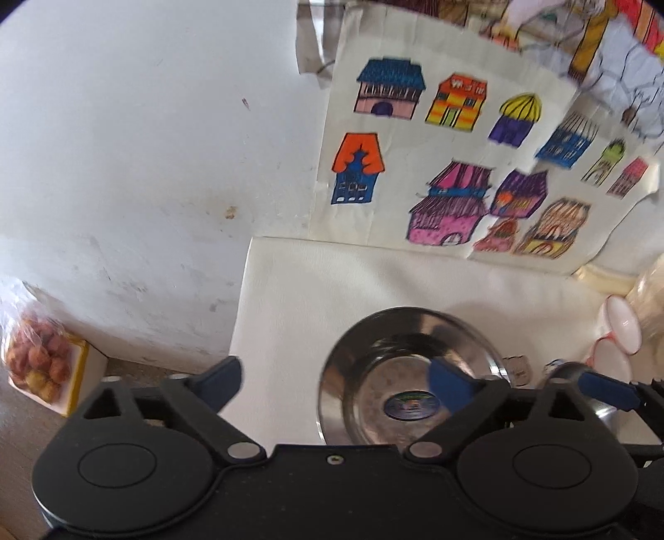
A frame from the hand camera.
larger camera distance the spot at pixel column 113, row 185 or the spot at pixel column 457, row 384: the spot at pixel column 113, row 185
larger camera distance the spot at pixel column 488, row 509 or the spot at pixel column 73, row 257: the spot at pixel column 73, row 257
the spot at pixel column 279, row 23 compared to the spot at pixel column 247, row 269, nearer: the spot at pixel column 279, row 23
the spot at pixel column 572, row 191 depth: 24.0 centimetres
Euclidean distance the spot at pixel column 247, row 269 to the spot at pixel column 488, row 509: 28.2 centimetres
